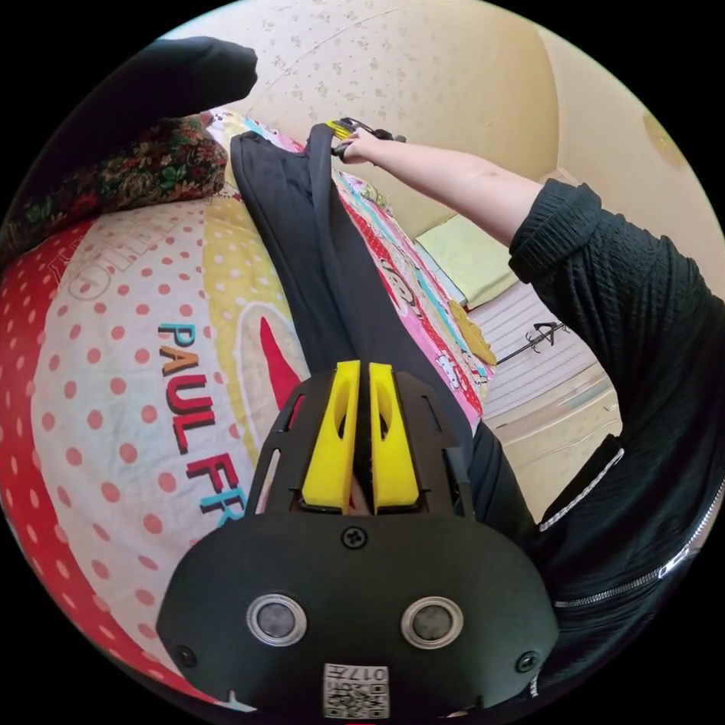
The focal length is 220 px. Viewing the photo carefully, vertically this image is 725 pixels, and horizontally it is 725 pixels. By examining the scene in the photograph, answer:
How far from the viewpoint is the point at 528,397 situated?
232.2 cm

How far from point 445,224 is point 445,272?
648 millimetres

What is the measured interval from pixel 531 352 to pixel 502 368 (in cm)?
44.6

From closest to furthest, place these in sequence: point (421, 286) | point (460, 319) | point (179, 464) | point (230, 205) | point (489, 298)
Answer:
point (179, 464)
point (230, 205)
point (421, 286)
point (460, 319)
point (489, 298)

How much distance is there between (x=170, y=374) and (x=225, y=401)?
35 millimetres

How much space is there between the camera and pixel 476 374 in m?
0.694

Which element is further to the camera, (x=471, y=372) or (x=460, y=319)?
(x=460, y=319)

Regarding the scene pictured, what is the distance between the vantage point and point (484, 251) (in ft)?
6.669

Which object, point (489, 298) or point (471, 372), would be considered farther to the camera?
point (489, 298)

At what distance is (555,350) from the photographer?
204.2cm

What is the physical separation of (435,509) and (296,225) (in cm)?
34.6

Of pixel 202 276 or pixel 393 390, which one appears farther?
pixel 202 276

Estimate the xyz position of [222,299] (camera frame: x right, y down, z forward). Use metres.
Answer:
(-0.106, -0.048, 0.141)

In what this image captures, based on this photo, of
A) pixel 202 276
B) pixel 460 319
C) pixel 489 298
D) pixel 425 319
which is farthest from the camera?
pixel 489 298

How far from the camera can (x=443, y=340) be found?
0.601 meters

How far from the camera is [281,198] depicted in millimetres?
296

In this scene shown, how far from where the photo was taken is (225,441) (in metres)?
0.094

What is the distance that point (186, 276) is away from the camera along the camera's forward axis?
0.402 ft

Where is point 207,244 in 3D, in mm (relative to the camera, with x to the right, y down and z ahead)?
(-142, -109, 151)

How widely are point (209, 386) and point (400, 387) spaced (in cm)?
10.4

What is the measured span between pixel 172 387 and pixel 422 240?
2.830 m

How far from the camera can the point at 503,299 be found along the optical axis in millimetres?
2399

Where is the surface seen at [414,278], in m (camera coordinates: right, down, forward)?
(0.218, -0.356, 0.857)
